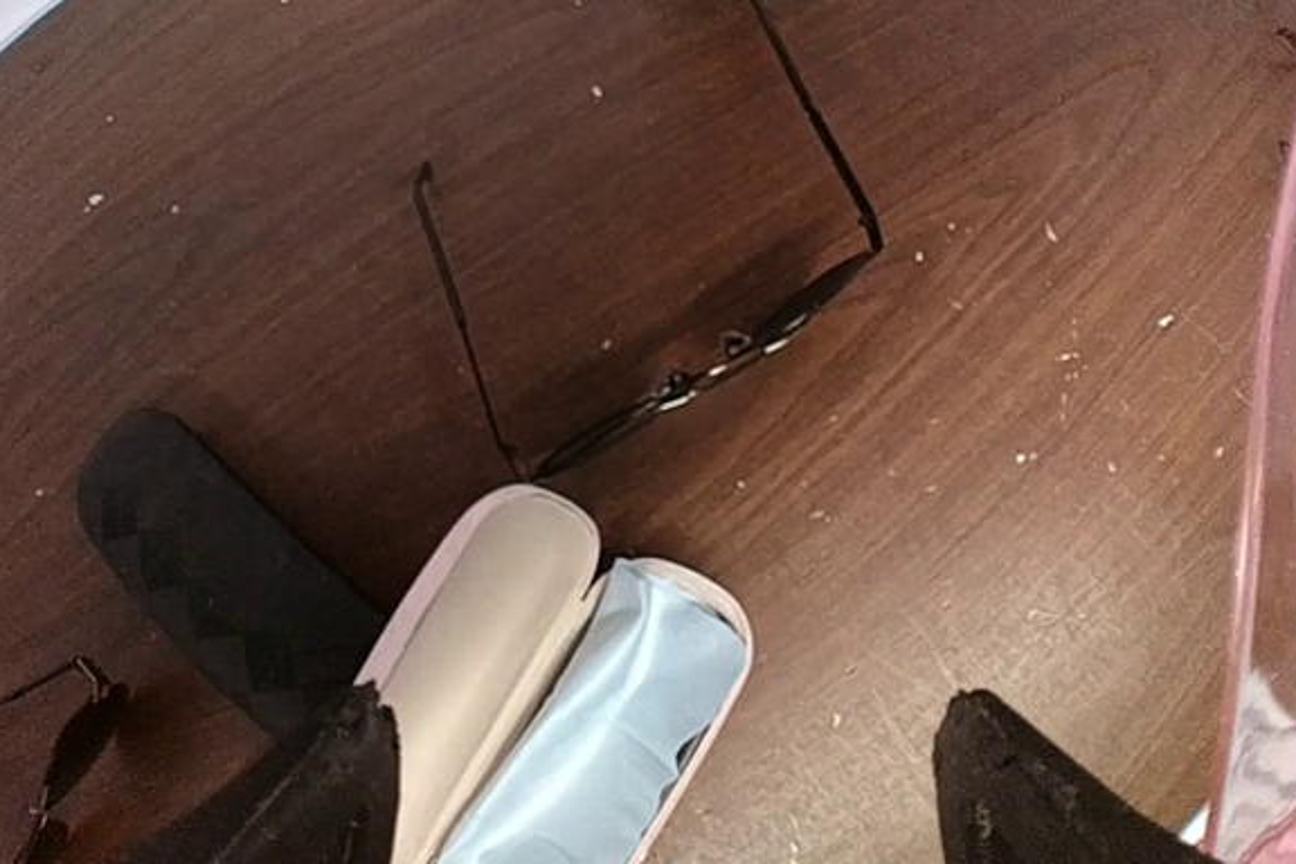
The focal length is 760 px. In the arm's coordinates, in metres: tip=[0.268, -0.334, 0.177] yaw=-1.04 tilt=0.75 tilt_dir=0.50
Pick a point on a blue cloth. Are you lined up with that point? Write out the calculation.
Blue cloth: at (574, 797)
Spot straight below the gripper: (654, 655)
Error right in the picture ≈ -0.027 m
Error up in the picture ≈ -0.049 m
Picture right, in the arm's axes = (cos(yaw), sin(yaw)) = (cos(-1.04), sin(-1.04)) = (0.506, -0.862)
Picture up, in the arm's axes = (-sin(yaw), cos(yaw)) = (0.862, 0.506)
Move = error right · picture right + error up · picture up = -0.027 · (0.506, -0.862) + (-0.049) · (0.862, 0.506) = (-0.056, -0.002) m
New position = tip + move = (0.268, -0.334) + (-0.056, -0.002) = (0.212, -0.336) m
Length of the move = √((-0.056)² + (-0.002)²) = 0.056 m
Lined up (within 0.02 m)? 0.056 ≥ 0.02, so no
